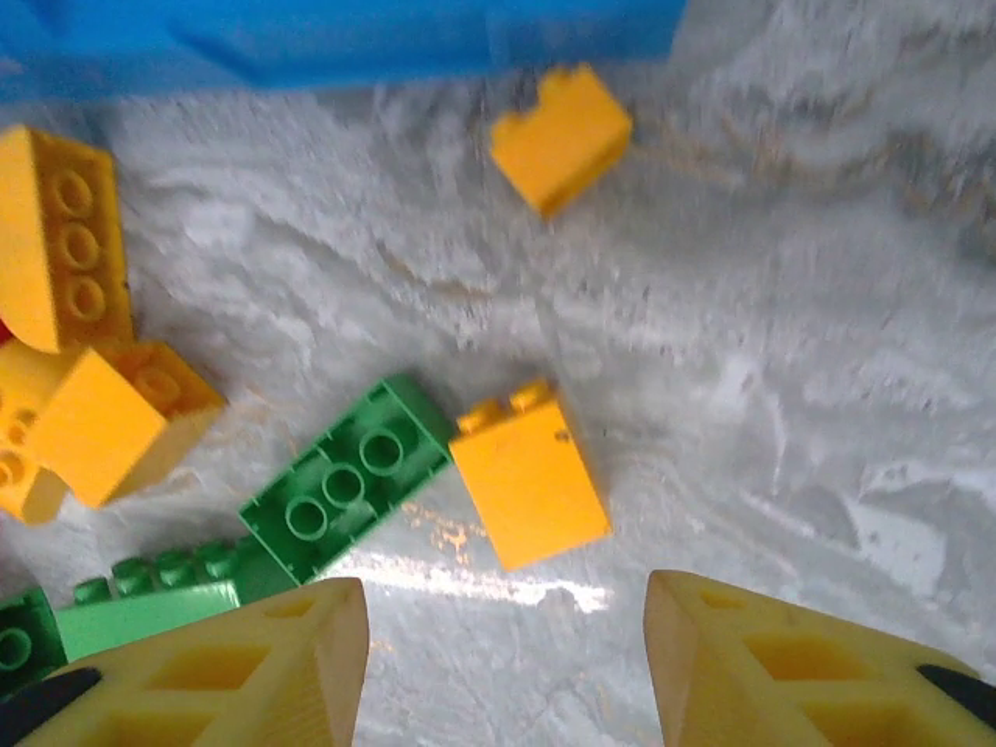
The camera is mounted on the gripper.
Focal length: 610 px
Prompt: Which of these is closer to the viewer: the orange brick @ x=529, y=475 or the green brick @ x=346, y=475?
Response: the orange brick

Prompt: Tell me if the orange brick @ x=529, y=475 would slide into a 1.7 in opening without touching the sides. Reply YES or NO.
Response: YES

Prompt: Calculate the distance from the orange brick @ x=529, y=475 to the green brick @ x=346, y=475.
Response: 2.4 in

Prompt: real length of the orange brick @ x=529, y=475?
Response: 1.8 in

